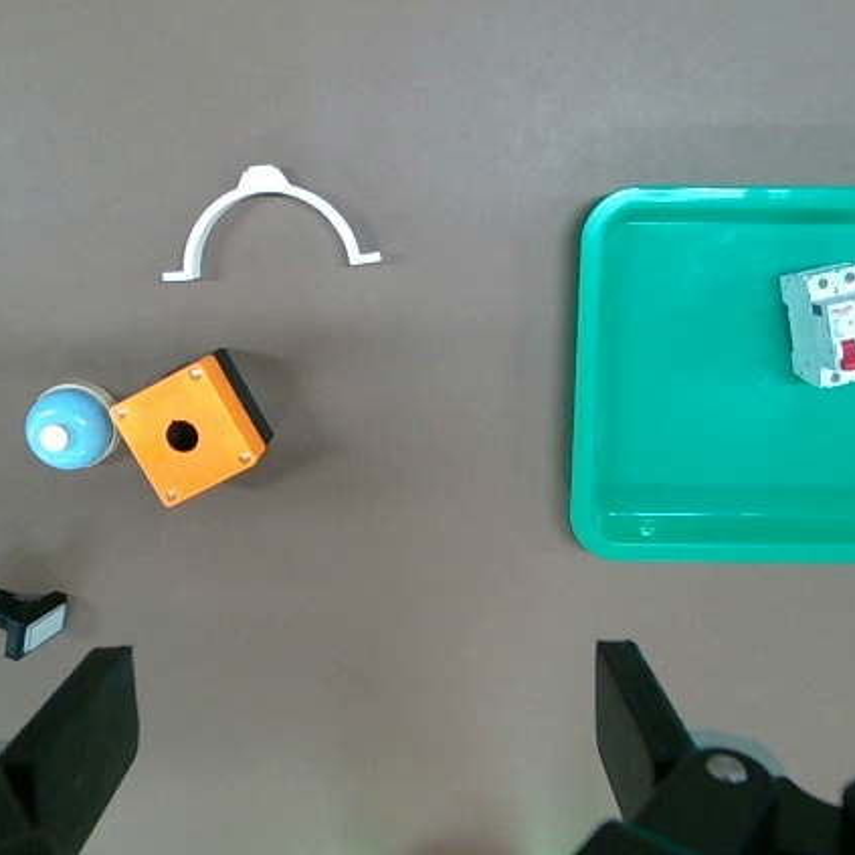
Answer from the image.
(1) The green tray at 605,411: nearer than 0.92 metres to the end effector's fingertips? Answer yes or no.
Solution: yes
